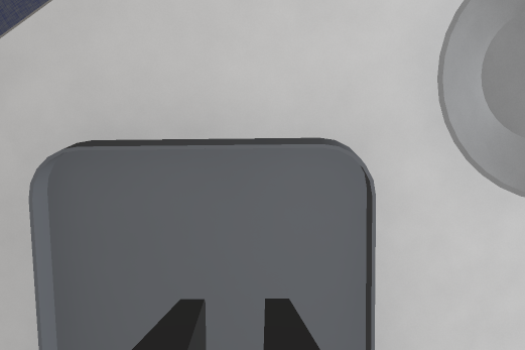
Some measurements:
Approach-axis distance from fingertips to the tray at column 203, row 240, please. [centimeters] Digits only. 16.7
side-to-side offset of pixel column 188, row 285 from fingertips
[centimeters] left 4.1
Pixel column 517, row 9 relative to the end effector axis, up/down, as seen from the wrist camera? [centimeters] up 10.3
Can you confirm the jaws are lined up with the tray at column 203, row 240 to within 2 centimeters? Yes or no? No
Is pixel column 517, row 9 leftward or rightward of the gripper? right
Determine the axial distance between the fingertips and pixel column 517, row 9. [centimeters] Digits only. 15.8
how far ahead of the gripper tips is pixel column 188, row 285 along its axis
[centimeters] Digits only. 16.8
